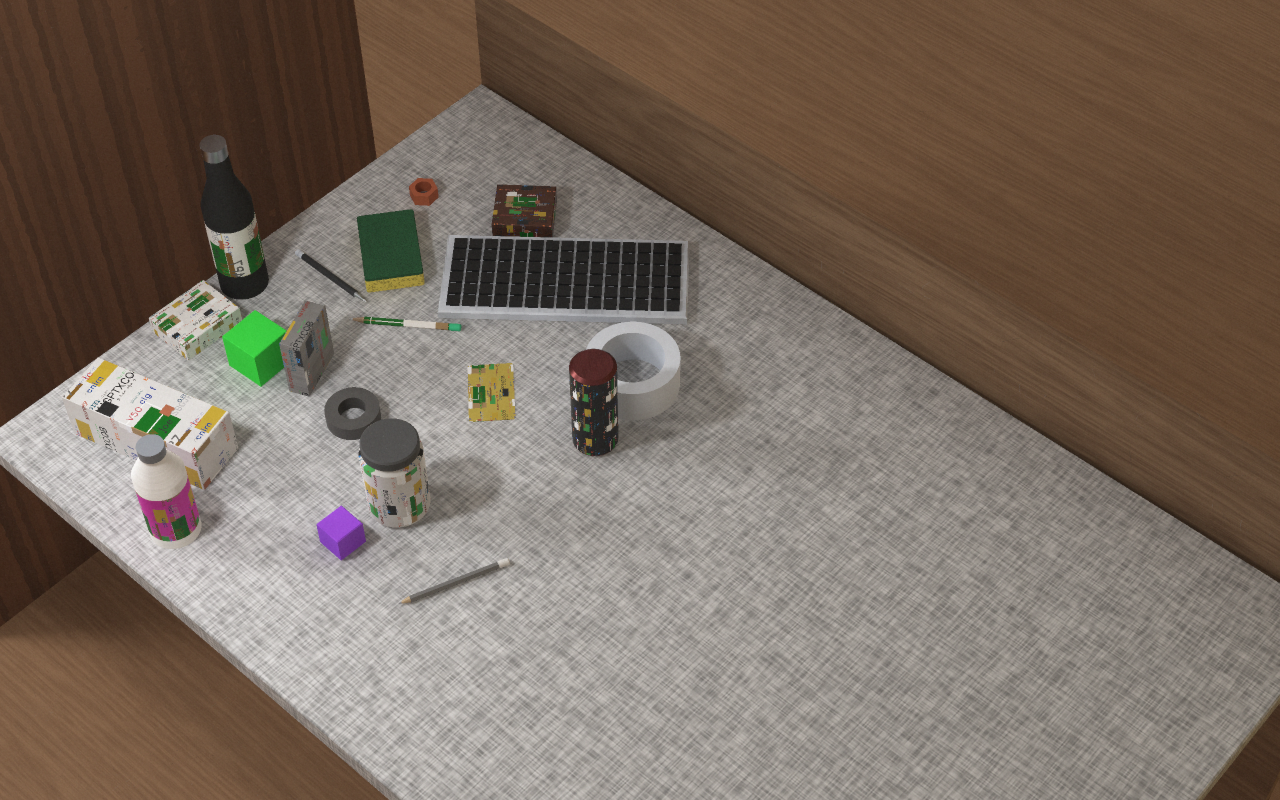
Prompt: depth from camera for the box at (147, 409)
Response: 2.25 metres

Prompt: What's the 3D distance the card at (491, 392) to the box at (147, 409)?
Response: 0.39 metres

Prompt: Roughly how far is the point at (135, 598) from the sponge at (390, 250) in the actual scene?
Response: 0.84 metres

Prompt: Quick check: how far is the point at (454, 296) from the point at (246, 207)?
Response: 0.27 metres

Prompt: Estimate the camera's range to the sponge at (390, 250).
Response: 2.46 metres

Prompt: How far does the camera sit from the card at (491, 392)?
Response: 2.35 metres

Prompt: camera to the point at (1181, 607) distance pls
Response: 2.16 metres

